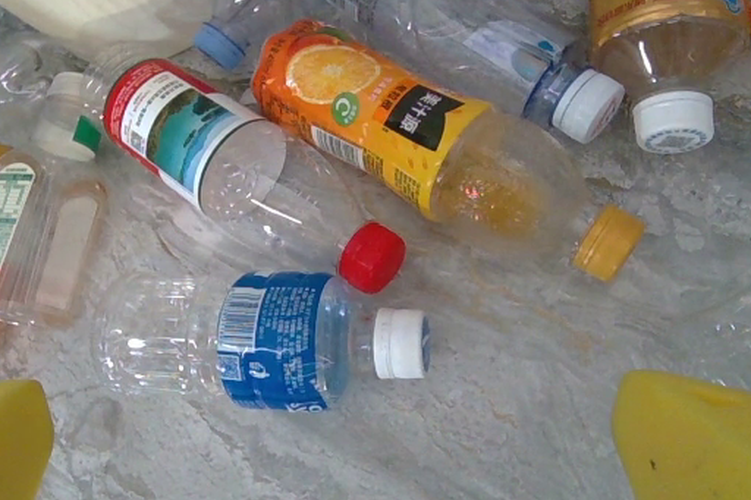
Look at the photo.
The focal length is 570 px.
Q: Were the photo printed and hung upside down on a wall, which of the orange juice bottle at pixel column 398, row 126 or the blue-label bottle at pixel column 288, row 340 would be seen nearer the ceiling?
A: The blue-label bottle.
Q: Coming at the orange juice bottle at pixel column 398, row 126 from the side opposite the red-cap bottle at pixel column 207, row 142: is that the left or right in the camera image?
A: Right.
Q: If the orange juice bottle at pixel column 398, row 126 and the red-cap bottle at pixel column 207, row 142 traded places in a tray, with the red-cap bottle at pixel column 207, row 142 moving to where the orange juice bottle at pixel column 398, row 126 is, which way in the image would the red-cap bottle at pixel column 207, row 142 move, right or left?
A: Right.
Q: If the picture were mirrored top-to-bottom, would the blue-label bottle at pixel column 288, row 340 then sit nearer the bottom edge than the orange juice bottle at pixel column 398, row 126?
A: No.
